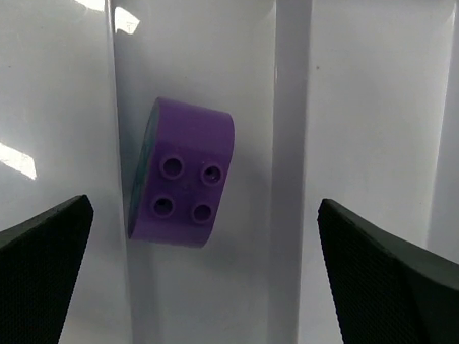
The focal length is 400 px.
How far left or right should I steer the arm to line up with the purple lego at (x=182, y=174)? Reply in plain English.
Taken left-right from the claw, the purple lego at (x=182, y=174) is located 0.3 in to the left.

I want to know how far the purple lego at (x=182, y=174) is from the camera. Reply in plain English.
The range from the camera to the purple lego at (x=182, y=174) is 6.1 in.

